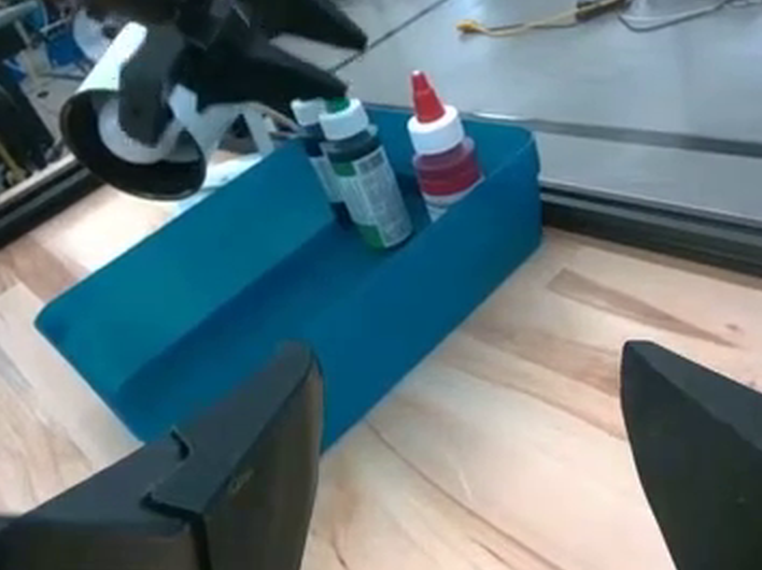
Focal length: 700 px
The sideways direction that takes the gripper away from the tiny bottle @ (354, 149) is right.
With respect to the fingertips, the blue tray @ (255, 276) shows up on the left side of the frame.
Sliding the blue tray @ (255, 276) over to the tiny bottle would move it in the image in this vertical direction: up.
